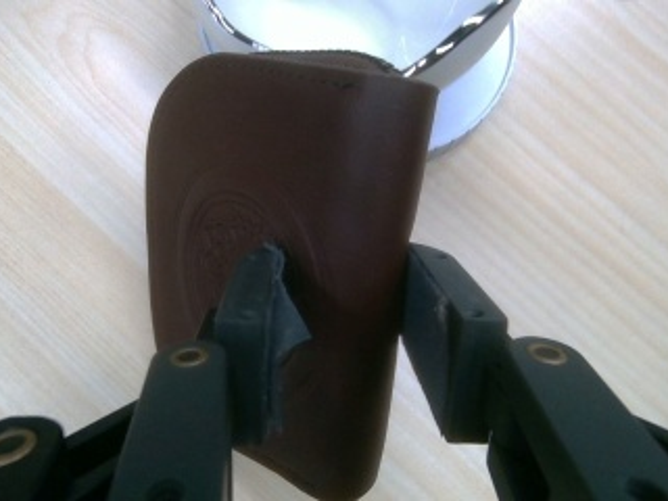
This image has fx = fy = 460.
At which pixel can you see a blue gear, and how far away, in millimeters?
no blue gear visible
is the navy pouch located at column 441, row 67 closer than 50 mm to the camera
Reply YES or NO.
no navy pouch visible
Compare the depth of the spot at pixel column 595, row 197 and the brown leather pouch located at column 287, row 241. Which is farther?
the spot at pixel column 595, row 197
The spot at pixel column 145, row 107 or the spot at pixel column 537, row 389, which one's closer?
the spot at pixel column 537, row 389
